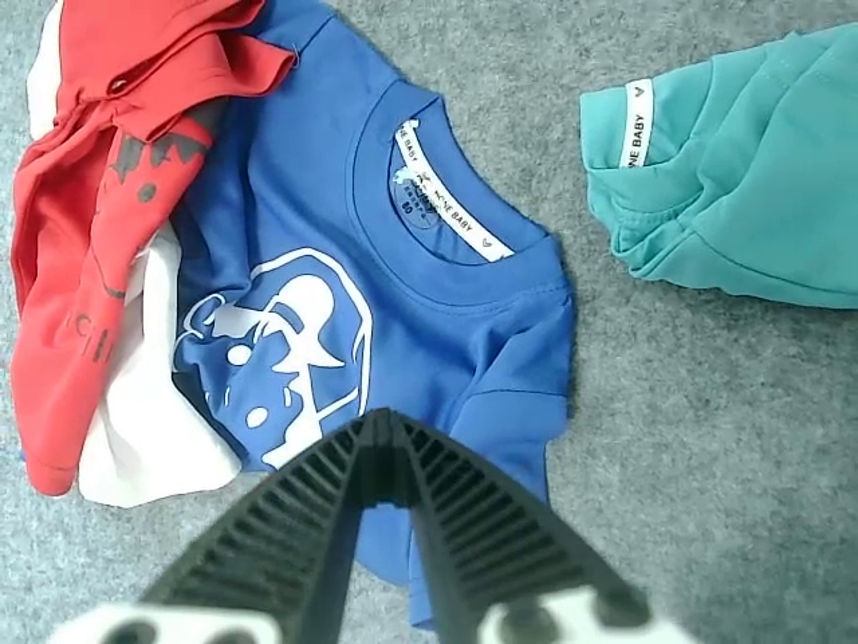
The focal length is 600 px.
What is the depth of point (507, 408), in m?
0.256
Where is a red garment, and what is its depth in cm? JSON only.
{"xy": [105, 177], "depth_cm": 30.9}
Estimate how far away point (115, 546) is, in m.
0.344
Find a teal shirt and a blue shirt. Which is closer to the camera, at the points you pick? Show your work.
Teal shirt: at (740, 201), depth ≈ 22.0 cm
Blue shirt: at (338, 301), depth ≈ 30.0 cm
Depths: 22.0 < 30.0
Answer: teal shirt
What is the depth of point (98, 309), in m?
0.293
